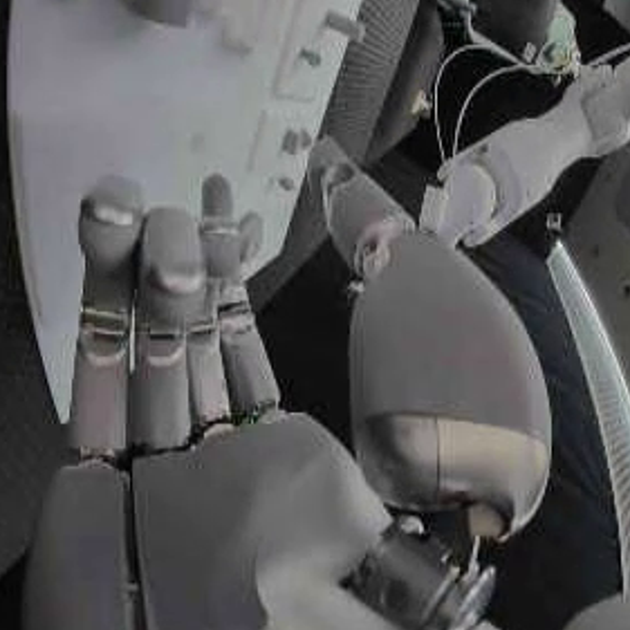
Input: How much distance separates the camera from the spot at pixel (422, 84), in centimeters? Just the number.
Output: 139.9
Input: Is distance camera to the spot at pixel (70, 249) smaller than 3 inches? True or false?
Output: False.
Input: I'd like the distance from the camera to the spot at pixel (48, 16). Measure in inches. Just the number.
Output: 2.6
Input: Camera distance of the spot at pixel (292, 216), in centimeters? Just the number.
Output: 48.9
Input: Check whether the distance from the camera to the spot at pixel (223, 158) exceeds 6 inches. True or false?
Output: True.
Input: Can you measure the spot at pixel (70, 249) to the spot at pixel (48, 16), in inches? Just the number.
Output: 4.2
